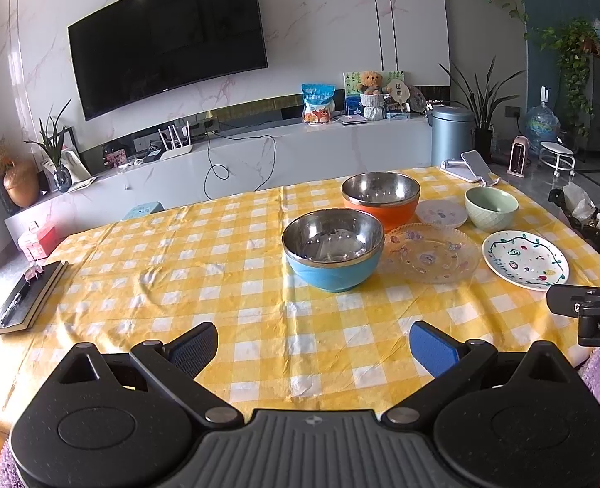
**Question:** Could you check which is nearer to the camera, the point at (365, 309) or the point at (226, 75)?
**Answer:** The point at (365, 309)

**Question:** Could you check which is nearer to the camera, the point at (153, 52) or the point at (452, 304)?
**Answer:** The point at (452, 304)

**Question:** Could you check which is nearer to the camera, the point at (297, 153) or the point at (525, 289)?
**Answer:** The point at (525, 289)

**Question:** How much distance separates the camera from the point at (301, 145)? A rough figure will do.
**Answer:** 159 centimetres

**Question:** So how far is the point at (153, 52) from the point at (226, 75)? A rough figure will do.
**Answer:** 47 centimetres

